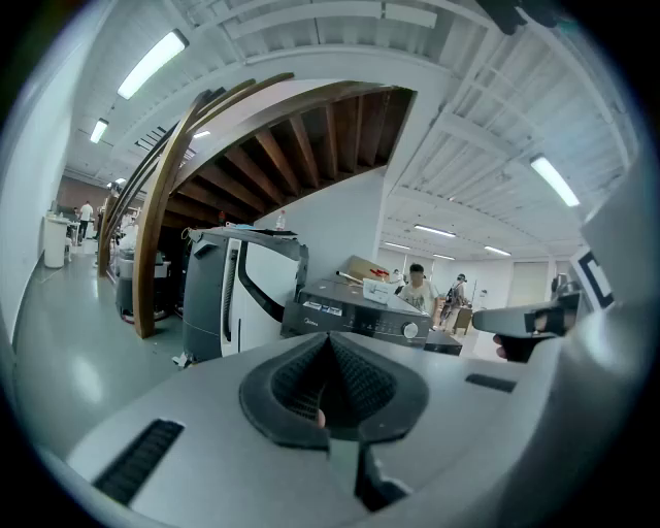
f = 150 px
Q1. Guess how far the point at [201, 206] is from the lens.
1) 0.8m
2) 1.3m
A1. 2

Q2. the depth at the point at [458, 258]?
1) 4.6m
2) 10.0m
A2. 1

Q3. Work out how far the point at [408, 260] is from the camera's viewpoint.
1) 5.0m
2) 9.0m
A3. 1

